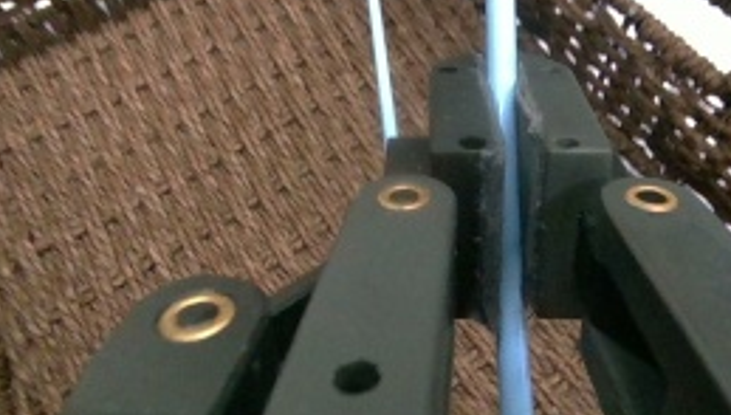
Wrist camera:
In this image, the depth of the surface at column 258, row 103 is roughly 271 mm.
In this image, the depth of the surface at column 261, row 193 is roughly 253 mm.
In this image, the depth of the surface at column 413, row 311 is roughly 62 mm.
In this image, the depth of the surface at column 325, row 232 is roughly 244 mm.
